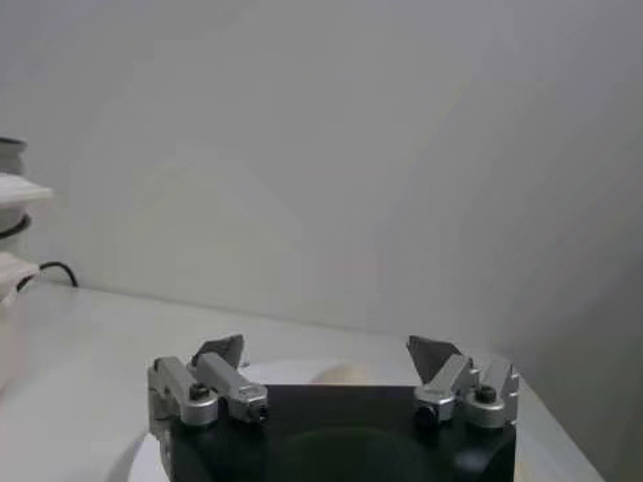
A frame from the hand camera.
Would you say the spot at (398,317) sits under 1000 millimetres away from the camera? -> yes
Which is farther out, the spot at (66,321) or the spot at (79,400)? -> spot at (66,321)
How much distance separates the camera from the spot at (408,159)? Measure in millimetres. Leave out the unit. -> 584
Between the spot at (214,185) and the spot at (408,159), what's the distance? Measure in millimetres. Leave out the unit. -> 269
